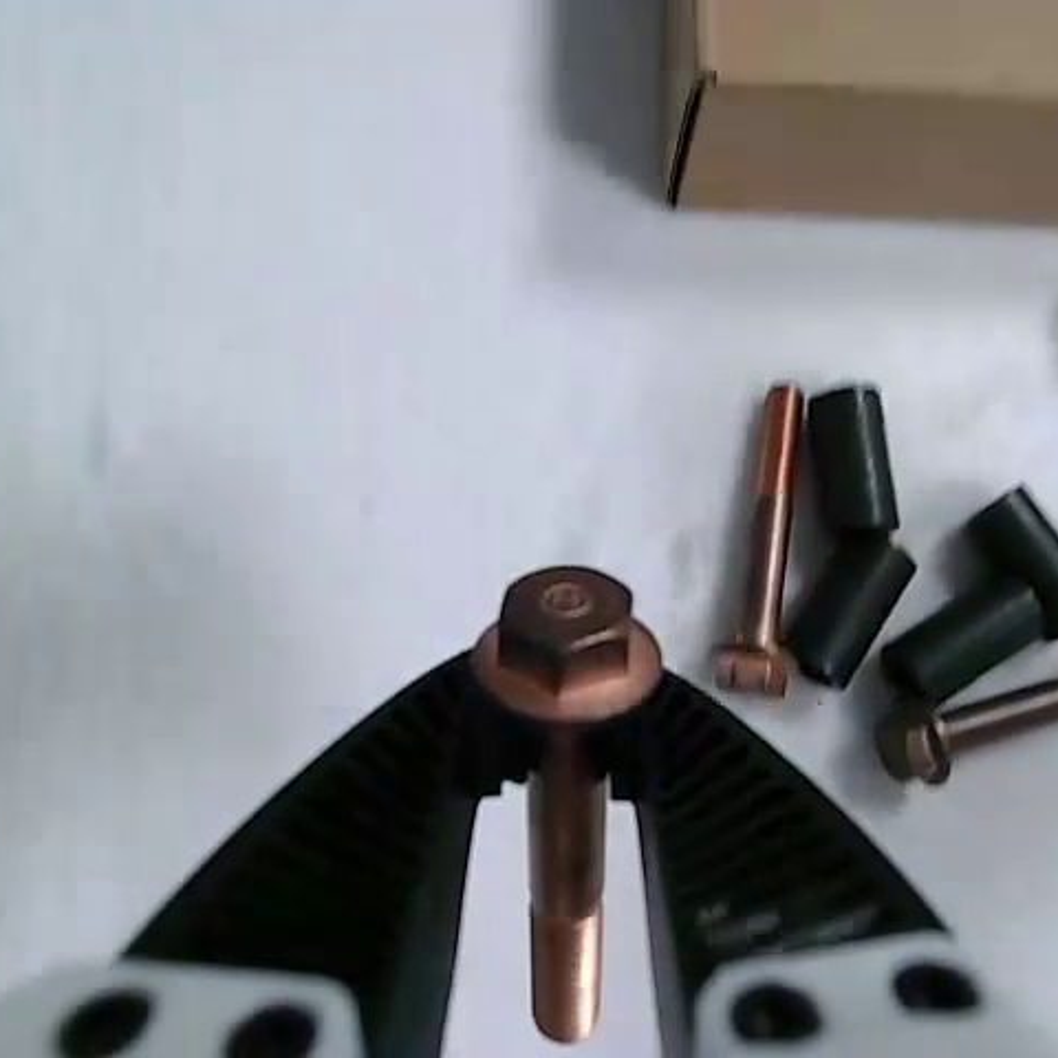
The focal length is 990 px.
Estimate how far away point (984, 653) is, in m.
0.227
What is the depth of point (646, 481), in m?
0.245
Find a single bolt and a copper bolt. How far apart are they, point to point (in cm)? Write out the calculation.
Single bolt: at (761, 543), depth ≈ 23.5 cm
Copper bolt: at (560, 860), depth ≈ 12.9 cm
Difference across the image ≈ 5.8 cm
Depth difference = 23.5 − 12.9 = 10.6 cm
Straight-line distance = √(difference across the image² + depth difference²) = √(5.8² + 10.6²) = 12.1 cm
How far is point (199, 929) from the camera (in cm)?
8.4
